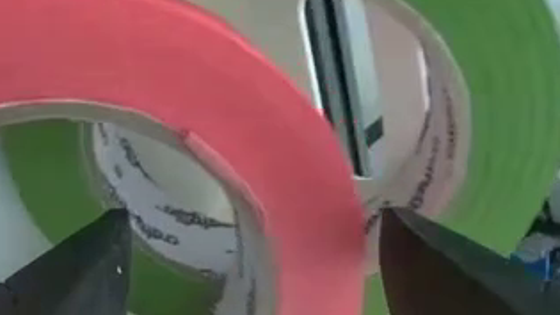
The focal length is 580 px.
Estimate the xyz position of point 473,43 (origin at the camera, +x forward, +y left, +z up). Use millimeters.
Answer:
(116, -37, 22)

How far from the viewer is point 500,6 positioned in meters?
0.114

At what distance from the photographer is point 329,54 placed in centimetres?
22.7

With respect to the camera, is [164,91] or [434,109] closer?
[164,91]

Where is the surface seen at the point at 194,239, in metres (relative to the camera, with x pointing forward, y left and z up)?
(0.139, 0.021, -0.020)

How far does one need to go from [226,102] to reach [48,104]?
0.093ft

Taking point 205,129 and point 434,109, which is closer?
point 205,129

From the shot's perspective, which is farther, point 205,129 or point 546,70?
point 546,70

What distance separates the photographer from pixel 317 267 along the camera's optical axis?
0.110 meters

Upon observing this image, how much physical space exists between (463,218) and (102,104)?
8.2 cm

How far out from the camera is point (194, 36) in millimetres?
88

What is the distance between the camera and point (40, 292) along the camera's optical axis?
0.223 feet

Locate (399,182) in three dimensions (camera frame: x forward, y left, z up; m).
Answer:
(0.139, -0.027, -0.006)

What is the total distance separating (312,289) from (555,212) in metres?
2.745

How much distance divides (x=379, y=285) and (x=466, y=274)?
54 mm

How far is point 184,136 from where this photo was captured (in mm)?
93

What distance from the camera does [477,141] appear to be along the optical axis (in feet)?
0.408

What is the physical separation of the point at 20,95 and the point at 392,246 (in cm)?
6.7

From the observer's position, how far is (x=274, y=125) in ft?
0.319

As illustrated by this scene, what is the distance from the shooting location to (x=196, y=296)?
0.136 m
